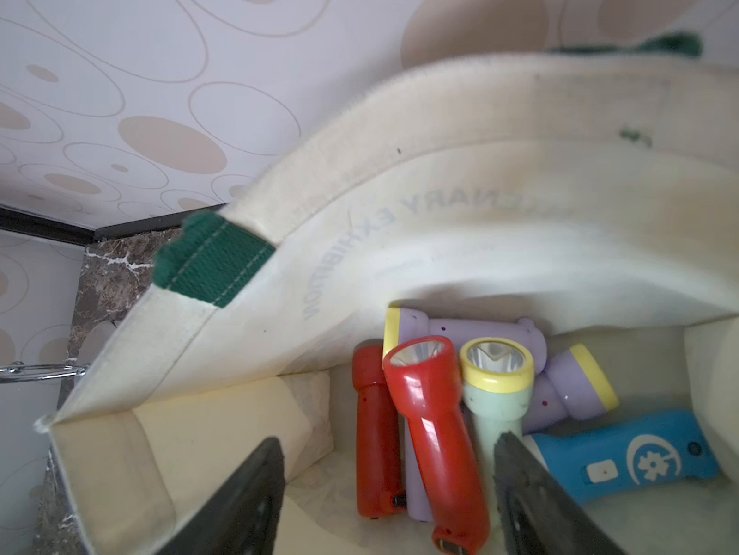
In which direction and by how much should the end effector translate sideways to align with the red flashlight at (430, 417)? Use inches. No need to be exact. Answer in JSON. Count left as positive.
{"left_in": -1}
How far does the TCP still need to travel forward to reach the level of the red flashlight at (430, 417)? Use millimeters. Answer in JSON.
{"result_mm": 65}
